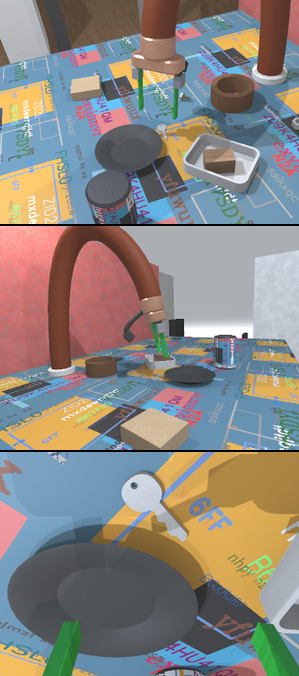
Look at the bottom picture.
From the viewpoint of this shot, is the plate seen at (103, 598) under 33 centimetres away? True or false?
True
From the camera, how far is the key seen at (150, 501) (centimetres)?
13.4 centimetres
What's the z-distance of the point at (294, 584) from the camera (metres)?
0.154 metres
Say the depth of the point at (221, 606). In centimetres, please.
20.6 centimetres
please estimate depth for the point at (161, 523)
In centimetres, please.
14.8 centimetres
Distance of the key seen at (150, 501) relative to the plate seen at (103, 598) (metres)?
0.096 metres
